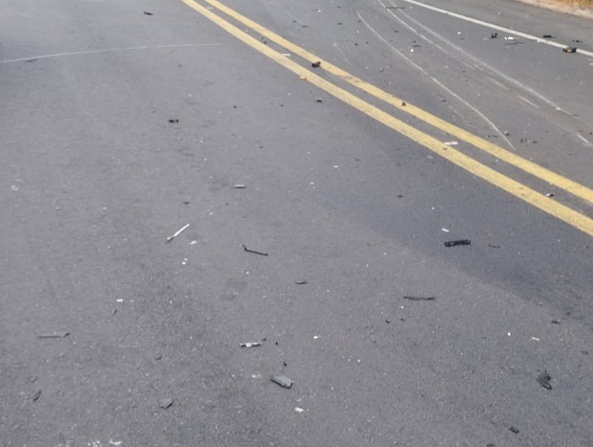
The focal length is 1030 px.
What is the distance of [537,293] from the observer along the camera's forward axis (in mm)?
5235

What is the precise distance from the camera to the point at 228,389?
4.36 meters

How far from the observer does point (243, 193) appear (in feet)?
22.3

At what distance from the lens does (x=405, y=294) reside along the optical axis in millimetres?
5243

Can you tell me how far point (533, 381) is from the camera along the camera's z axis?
437 centimetres

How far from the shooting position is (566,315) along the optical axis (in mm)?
4968
